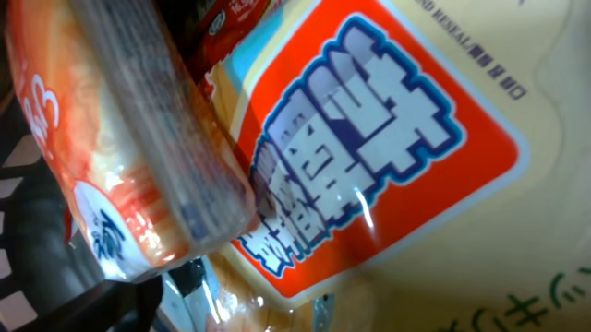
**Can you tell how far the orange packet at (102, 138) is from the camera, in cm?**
Approx. 8.0 cm.

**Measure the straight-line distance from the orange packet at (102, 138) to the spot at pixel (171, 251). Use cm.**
Approx. 3.6 cm.

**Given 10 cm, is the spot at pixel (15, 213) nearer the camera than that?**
No.

